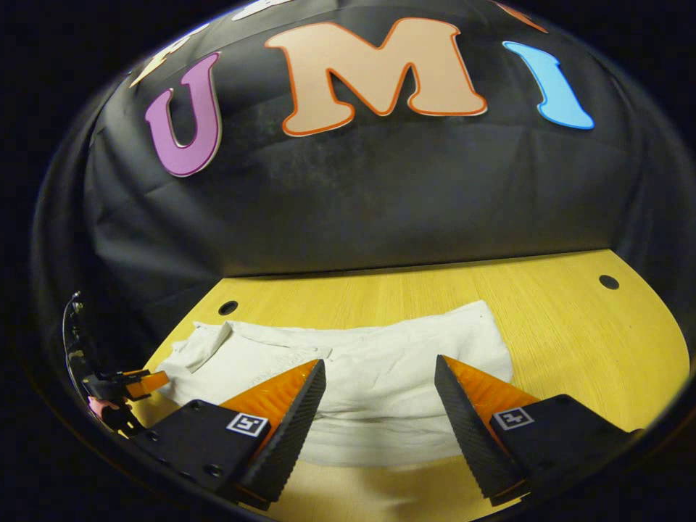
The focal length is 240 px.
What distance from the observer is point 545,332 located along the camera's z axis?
0.781 feet

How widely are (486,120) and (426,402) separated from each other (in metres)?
0.479

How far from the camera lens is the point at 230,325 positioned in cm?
41.5

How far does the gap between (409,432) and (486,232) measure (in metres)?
0.400

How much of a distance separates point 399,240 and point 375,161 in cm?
17.5

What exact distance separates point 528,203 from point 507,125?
17.5cm

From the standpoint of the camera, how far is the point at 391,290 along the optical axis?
1.438 feet

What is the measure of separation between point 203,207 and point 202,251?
152mm

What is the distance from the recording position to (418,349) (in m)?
0.245

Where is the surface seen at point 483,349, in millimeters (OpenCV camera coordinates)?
(159, 121, 224)

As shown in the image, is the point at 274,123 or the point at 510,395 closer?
the point at 510,395

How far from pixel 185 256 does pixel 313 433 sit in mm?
596

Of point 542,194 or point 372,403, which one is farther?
point 542,194

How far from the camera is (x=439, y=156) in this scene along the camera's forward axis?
33.0 centimetres

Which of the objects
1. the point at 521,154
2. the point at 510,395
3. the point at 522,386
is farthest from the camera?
the point at 521,154

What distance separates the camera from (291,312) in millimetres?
437

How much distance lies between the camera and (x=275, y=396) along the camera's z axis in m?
0.101

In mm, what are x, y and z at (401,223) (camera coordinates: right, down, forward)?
(97, -78, 415)

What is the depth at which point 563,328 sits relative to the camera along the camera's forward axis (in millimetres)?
227

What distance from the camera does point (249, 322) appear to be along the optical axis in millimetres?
426

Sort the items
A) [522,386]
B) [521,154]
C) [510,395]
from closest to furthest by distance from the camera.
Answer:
1. [510,395]
2. [522,386]
3. [521,154]

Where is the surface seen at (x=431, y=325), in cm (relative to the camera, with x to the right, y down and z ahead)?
(10.5, 9.3, 27.1)

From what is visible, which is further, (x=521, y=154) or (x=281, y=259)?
(x=281, y=259)
